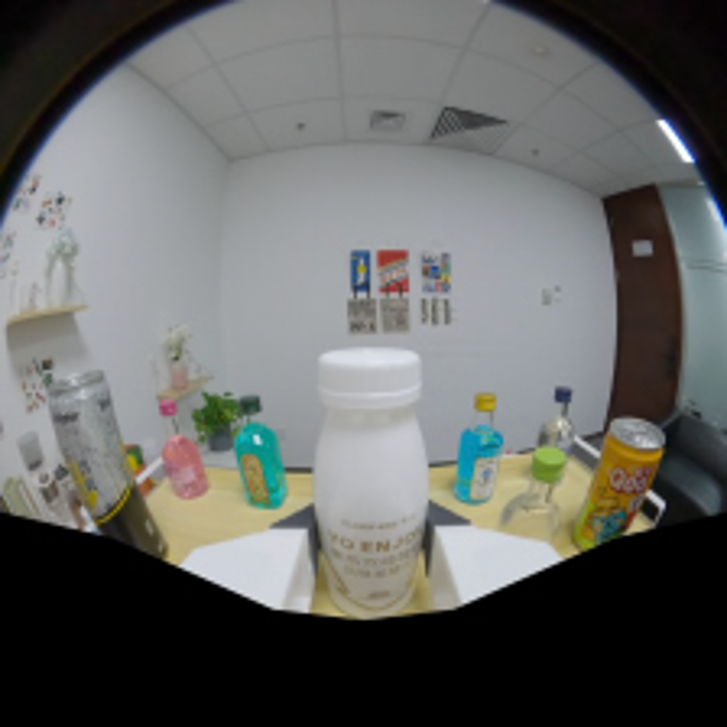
Straight-line distance, the point at (449,258) to the counter @ (517,468): 183.6 cm.
The image puts the white bottle @ (368,481) at a depth of 9.7 cm.
The distance from the camera to the counter @ (517,468) is 26.5 cm.
The real-world distance between the white bottle @ (368,481) and the point at (238,319) is approximately 201.9 cm.
Between the point at (157,550) and the point at (475,446), the greater distance from the camera belongs to the point at (475,446).
The range offset of the point at (449,258) beyond the point at (245,572) is 176.5 cm.
